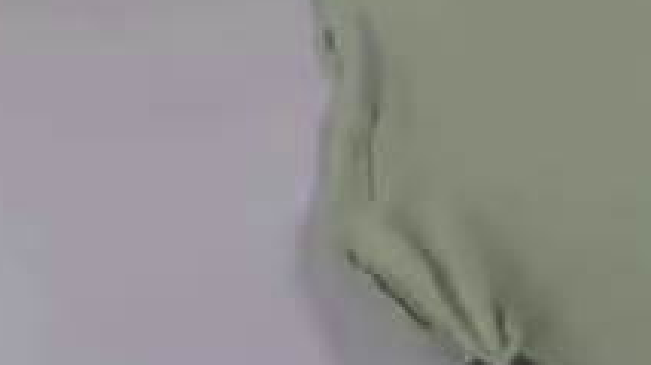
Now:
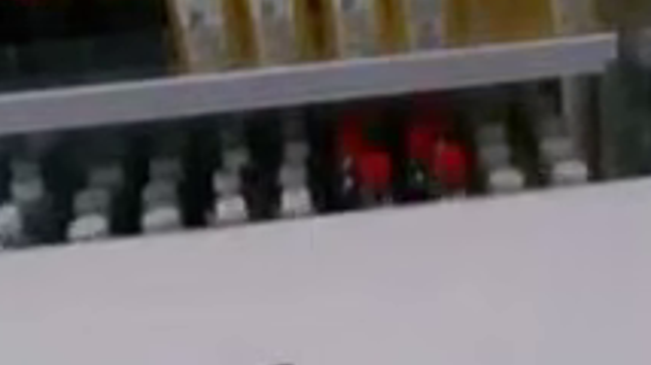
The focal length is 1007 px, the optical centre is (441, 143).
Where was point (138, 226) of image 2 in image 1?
hidden
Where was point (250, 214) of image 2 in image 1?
hidden
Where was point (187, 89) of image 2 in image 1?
out of view
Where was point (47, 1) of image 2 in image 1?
out of view
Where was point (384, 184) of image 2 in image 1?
out of view
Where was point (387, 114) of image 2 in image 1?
out of view
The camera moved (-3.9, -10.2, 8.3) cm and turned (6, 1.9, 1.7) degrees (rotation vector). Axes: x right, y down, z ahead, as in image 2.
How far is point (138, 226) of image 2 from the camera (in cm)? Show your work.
Same point in image 1: hidden, so can't triangulate
Depth by eye ≈ 108.5 cm
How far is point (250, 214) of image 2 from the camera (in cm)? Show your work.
Same point in image 1: hidden, so can't triangulate
Depth by eye ≈ 105.3 cm
